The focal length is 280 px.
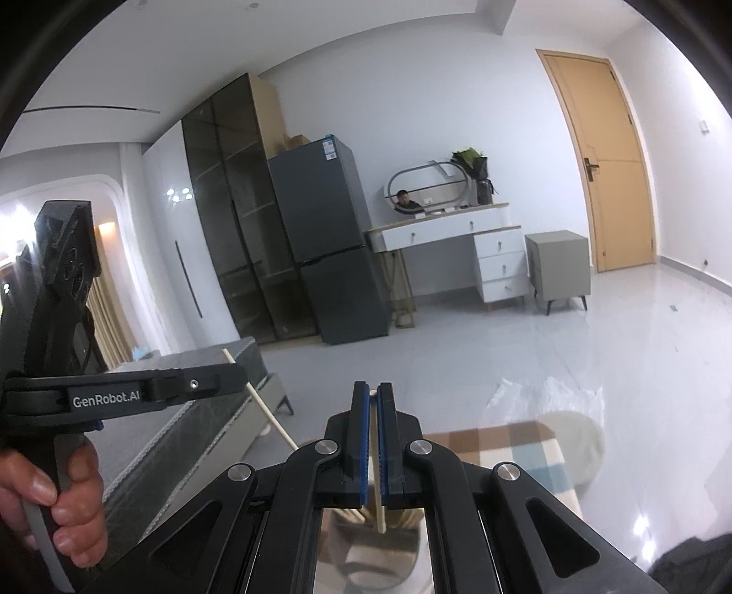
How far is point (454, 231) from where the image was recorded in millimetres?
1648

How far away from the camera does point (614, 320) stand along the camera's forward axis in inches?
48.73

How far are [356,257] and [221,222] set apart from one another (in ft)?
3.851

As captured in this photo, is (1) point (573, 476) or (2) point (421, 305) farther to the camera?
(2) point (421, 305)

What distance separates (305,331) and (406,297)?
2.773 ft

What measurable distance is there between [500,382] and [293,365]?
1.339 meters

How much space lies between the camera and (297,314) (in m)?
2.102

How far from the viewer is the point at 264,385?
115.8cm

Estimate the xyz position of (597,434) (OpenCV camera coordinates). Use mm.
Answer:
(585, 307, 516)

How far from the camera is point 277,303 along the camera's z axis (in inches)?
82.38

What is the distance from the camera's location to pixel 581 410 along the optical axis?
781 millimetres

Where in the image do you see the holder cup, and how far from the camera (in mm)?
[366,548], 259 mm

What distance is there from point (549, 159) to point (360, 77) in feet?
5.479

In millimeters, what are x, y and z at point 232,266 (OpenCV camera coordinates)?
(-1130, -412, 2037)

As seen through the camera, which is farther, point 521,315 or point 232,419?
point 521,315

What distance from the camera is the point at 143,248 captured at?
1.945 m

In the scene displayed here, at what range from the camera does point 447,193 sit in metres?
1.932

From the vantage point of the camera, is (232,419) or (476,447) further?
(232,419)
